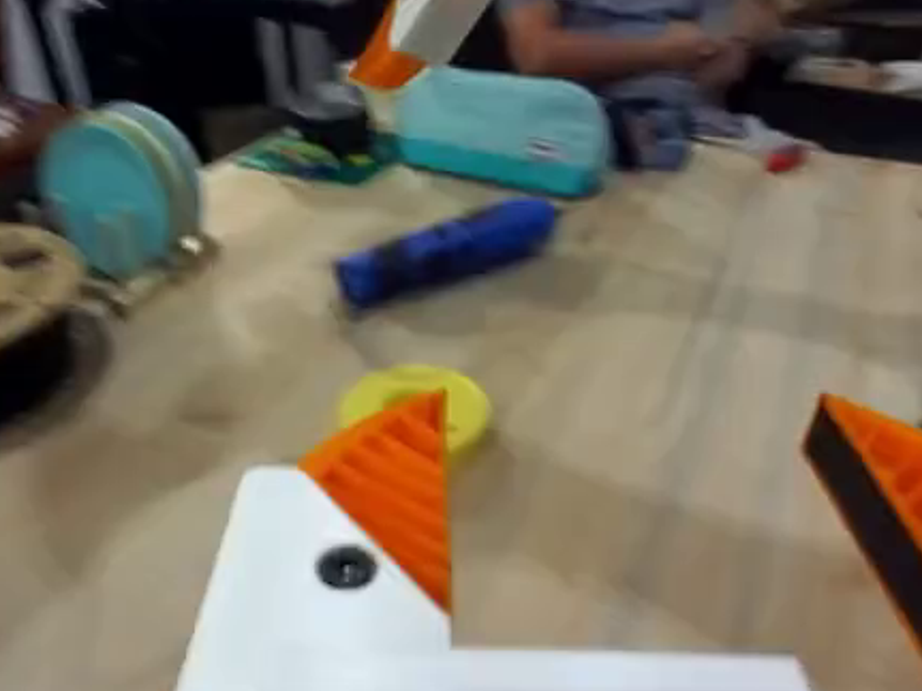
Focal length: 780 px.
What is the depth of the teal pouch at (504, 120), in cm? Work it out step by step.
Real size ~ 10.3 cm
Edge pixels: (493, 180), (513, 75)
Size in pixels = sqrt((513 - 493)**2 + (180 - 75)**2) = 107 px
Depth = focal length * real size / size in pixels = 780 * 10.3 / 107 = 75.1 cm
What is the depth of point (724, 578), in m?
0.375
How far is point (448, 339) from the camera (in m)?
0.557
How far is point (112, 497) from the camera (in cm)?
43.0
